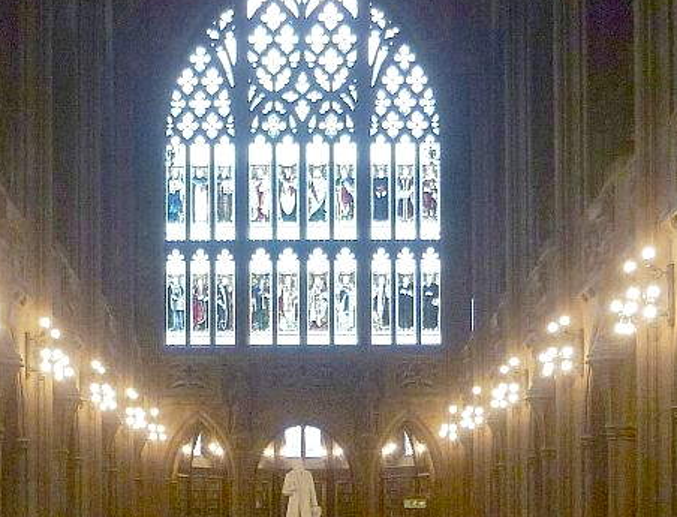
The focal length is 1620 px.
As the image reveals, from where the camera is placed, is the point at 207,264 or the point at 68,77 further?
the point at 207,264

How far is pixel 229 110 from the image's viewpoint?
43.8 m

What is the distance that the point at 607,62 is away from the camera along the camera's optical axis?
82.4ft

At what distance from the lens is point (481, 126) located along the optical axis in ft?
124

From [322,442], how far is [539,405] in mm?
15420

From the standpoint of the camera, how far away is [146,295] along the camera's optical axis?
41870 millimetres

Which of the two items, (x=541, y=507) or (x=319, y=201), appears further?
(x=319, y=201)

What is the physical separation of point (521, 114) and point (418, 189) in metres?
13.0

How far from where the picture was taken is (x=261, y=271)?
43.0 m

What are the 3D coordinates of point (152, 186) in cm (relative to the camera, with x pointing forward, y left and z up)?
(4242, 487, 188)

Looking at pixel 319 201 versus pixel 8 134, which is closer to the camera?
pixel 8 134

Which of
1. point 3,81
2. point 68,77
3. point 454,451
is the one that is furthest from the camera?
point 454,451

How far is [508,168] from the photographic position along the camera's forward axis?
32459 mm

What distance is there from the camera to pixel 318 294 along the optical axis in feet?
141

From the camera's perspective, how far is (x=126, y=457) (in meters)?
37.1

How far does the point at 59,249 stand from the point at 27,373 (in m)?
4.44

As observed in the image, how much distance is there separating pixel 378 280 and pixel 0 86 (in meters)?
19.7

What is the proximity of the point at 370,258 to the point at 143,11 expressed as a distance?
8742 millimetres

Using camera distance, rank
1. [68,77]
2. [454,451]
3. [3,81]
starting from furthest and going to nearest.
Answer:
[454,451] > [68,77] > [3,81]

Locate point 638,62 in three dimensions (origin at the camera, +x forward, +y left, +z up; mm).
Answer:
(20118, -3668, 2393)

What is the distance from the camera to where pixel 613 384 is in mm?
21440

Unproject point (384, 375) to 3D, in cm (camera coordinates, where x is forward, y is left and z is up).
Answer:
(4230, -119, -305)

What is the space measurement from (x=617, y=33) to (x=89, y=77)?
11.7 meters
